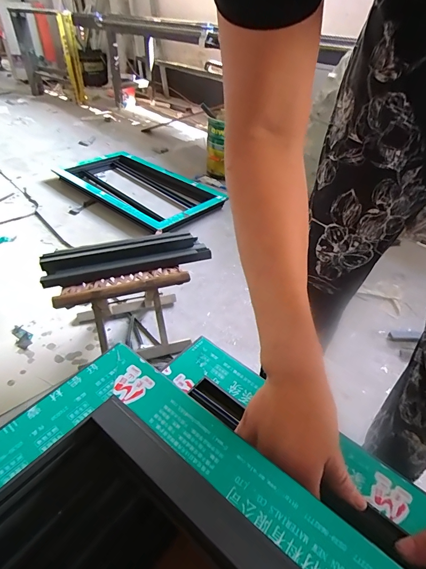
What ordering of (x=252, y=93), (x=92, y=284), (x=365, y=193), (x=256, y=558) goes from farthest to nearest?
1. (x=92, y=284)
2. (x=256, y=558)
3. (x=365, y=193)
4. (x=252, y=93)

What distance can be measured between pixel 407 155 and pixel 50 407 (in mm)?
487

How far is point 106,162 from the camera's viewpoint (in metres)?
2.09

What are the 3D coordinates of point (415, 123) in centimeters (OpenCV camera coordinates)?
(24.4, -19.4, 39.5)

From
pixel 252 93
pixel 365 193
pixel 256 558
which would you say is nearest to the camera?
pixel 252 93

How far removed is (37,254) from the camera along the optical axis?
1.35 meters

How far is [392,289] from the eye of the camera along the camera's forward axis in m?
1.28

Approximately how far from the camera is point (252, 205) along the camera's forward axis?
293 mm

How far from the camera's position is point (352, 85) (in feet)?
1.40

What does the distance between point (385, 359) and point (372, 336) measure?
122 millimetres

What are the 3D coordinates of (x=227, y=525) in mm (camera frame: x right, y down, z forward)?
(25, 428, 583)

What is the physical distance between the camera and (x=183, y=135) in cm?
263.1

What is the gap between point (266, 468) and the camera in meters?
0.25

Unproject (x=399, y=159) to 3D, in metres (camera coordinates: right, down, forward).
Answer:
(0.239, -0.160, 0.419)

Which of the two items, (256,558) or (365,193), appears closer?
(365,193)

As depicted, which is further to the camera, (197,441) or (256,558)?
(256,558)

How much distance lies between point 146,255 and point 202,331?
32.7 cm

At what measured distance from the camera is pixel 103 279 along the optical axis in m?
0.82

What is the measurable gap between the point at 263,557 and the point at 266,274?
0.53 m

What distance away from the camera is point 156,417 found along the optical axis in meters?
0.27

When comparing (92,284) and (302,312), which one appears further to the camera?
(92,284)

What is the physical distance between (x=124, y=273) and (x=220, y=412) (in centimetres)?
57.6

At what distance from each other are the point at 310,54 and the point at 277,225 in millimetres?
129
